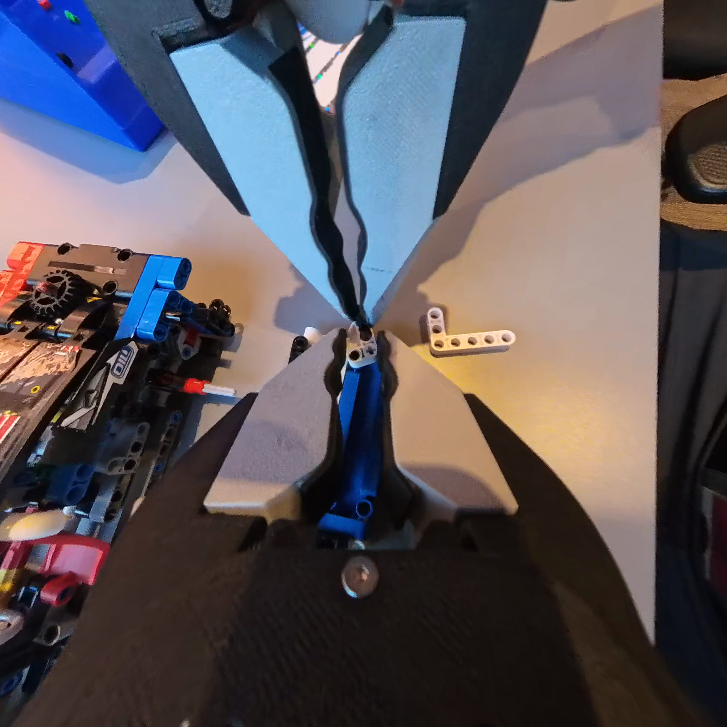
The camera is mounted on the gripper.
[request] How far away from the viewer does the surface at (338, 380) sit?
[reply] 10.7 cm
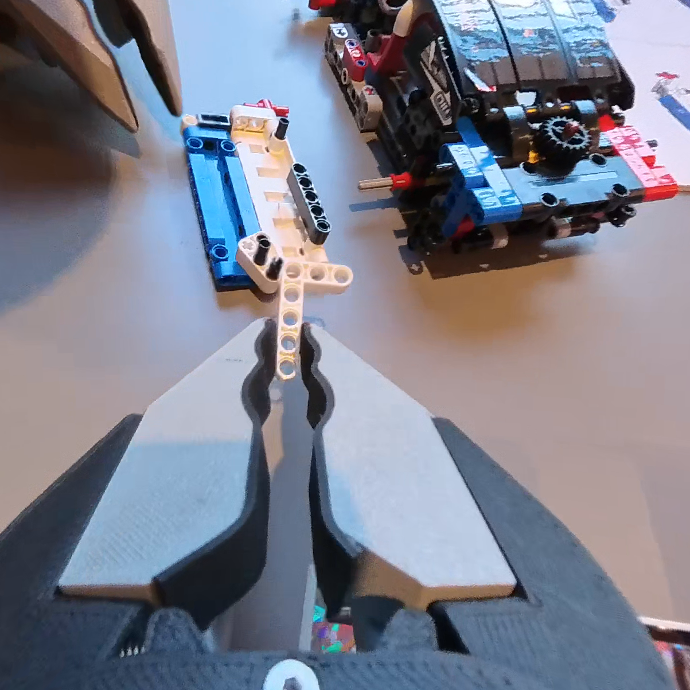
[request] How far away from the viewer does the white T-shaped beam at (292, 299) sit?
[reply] 15.1 cm
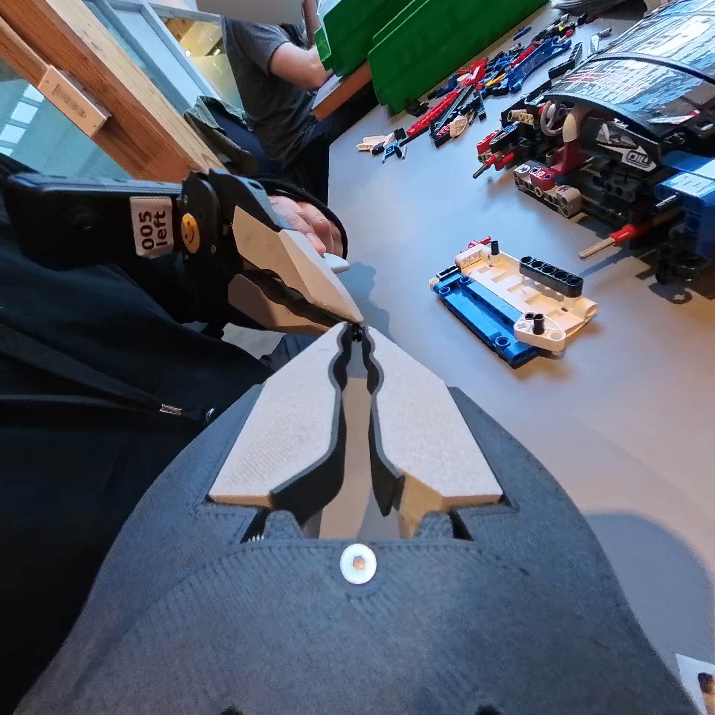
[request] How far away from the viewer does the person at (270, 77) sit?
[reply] 115.8 cm
